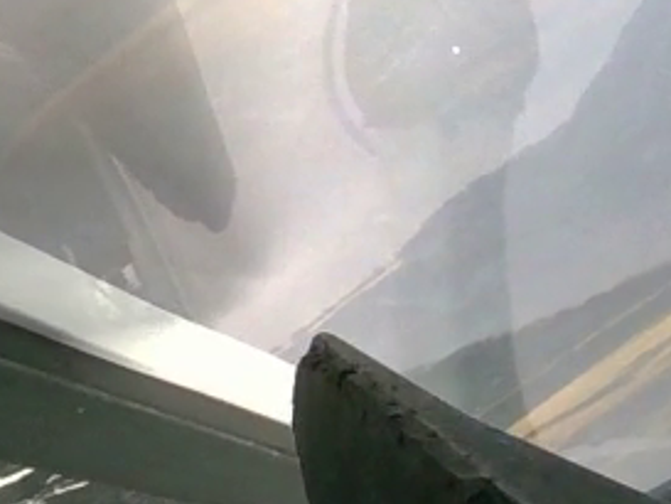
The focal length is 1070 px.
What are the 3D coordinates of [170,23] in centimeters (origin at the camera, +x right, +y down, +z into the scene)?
(-1.9, -2.6, 12.0)

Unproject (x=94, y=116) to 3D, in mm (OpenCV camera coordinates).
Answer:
(-29, -16, 126)

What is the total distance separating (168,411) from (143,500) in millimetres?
63

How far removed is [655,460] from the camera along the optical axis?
371 mm

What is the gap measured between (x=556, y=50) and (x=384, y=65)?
0.096ft

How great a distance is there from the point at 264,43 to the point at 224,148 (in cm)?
1.9

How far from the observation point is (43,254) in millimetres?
142

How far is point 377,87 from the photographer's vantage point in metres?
0.149

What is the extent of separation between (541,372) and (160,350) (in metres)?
0.113

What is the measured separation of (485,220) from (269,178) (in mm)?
52

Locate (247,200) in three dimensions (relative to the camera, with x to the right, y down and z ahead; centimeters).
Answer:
(-1.3, -0.7, 15.6)

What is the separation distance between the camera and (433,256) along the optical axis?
19.6 centimetres

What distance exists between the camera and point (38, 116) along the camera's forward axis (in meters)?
0.121

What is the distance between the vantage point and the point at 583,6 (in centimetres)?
15.6

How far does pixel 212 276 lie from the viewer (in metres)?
0.167

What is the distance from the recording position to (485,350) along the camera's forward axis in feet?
0.785

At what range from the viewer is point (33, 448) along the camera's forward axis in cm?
17.4

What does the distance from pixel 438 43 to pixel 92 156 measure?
0.048 metres
